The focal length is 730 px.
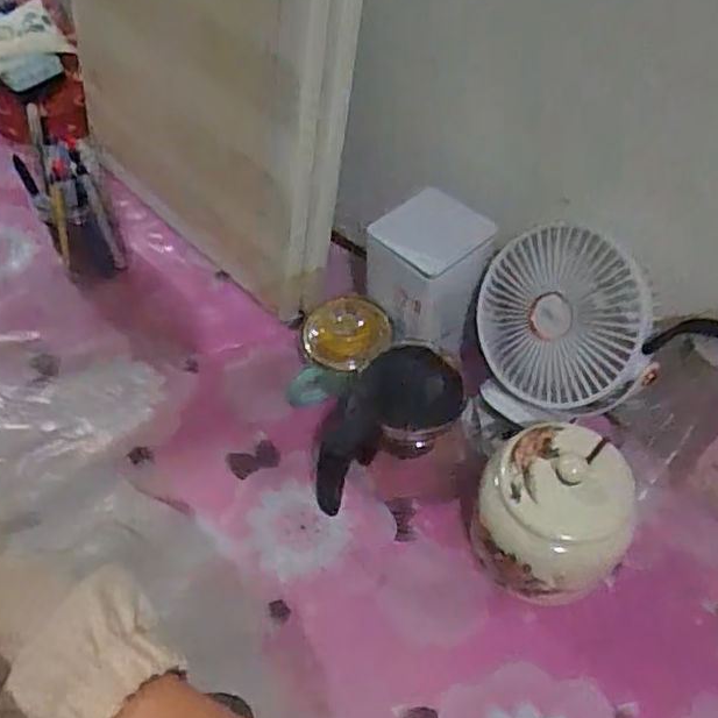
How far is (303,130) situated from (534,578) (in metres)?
0.45

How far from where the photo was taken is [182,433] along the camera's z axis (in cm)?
68.0

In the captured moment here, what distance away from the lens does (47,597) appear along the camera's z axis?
12.34 inches

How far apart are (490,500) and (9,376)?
0.48 m

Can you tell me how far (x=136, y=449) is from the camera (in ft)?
2.19

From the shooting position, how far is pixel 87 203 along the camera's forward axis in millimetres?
713

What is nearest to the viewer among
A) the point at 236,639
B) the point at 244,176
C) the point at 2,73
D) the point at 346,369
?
the point at 236,639

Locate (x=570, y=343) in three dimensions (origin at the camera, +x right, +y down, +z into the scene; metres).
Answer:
(0.169, -0.012, 0.585)

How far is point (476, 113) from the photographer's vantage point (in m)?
0.71

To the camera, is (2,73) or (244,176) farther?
(2,73)

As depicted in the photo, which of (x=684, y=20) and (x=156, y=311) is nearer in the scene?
(x=684, y=20)

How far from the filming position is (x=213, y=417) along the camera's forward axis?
2.261ft

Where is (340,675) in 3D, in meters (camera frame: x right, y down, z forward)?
(-0.014, 0.246, 0.561)

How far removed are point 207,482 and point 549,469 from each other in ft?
0.99

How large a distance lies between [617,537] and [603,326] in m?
0.16

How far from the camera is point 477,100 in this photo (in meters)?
0.69

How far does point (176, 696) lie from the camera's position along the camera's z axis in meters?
0.30

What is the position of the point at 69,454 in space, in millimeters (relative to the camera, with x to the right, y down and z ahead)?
(-269, 89, 673)

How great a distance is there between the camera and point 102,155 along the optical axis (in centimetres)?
84.7

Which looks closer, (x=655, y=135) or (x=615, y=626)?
(x=615, y=626)

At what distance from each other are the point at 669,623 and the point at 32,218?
29.83 inches

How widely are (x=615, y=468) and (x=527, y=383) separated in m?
0.11

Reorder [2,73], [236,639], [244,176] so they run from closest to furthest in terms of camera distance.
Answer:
[236,639], [244,176], [2,73]
